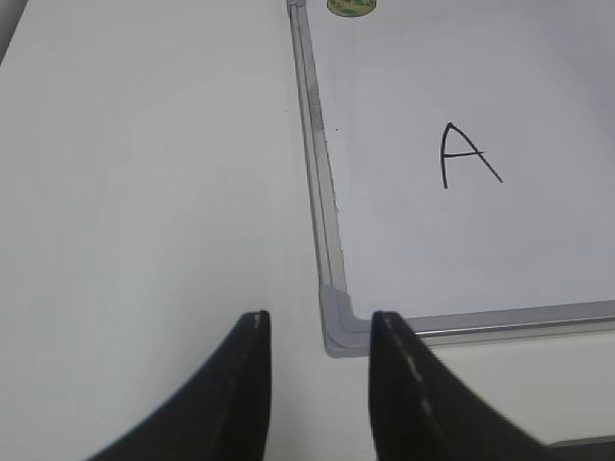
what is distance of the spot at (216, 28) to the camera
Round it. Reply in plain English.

I'd say 23 in.

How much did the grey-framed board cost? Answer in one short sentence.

The photo gives no way to tell what the board cost.

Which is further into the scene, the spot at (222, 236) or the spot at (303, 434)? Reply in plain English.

The spot at (222, 236) is further.

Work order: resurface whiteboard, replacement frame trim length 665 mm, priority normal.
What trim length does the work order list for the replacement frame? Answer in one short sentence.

The work order lists a trim length of 665 mm.

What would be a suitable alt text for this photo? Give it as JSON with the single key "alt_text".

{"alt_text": "Open black gripper fingers above a white table, beside a grey-framed whiteboard with a black letter A drawn on it"}

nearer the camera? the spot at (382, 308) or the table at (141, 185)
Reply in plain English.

The nearer one is the spot at (382, 308).

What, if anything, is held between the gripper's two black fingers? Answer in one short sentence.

The gripper isn't holding anything.

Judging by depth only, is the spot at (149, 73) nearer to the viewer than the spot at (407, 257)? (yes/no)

No

